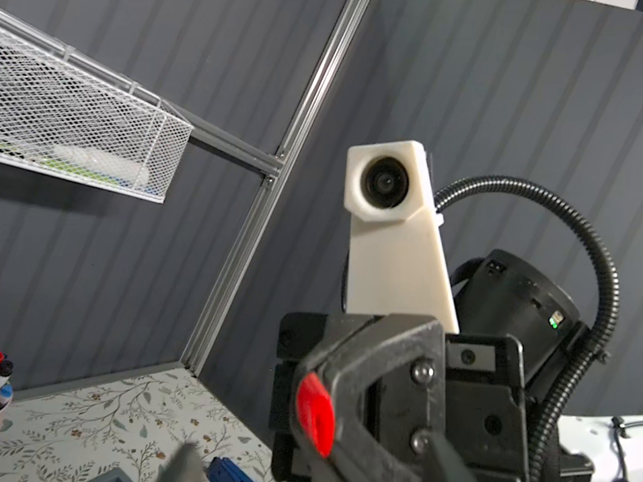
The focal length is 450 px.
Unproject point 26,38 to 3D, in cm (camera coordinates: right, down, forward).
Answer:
(-32.9, -21.2, 47.6)

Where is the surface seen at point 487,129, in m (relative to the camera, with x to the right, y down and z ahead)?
(0.303, -0.194, 0.830)

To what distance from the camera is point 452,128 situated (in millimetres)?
856

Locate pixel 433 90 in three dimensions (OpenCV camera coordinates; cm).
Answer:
(21.7, -27.7, 87.5)

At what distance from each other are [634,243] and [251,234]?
69.3 centimetres

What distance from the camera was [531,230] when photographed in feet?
2.59

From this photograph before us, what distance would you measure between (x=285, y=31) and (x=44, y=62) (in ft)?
1.65

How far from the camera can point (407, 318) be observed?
168 millimetres

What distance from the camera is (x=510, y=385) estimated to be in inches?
7.84

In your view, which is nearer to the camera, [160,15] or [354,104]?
[160,15]

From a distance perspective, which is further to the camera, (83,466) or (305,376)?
(83,466)

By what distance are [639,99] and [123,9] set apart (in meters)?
0.79

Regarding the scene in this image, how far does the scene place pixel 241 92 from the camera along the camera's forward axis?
2.629 ft

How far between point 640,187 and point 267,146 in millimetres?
658

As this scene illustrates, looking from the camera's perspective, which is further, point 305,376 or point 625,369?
point 625,369

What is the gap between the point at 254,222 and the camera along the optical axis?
98.9 centimetres

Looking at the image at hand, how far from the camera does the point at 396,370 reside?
165 mm

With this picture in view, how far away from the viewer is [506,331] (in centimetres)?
23.8

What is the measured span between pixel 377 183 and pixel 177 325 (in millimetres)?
872

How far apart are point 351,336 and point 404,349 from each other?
0.061ft

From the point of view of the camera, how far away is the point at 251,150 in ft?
2.86

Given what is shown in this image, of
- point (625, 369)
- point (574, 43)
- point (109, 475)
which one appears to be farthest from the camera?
point (574, 43)

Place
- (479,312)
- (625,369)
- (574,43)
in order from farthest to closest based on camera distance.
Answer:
(574,43) → (625,369) → (479,312)
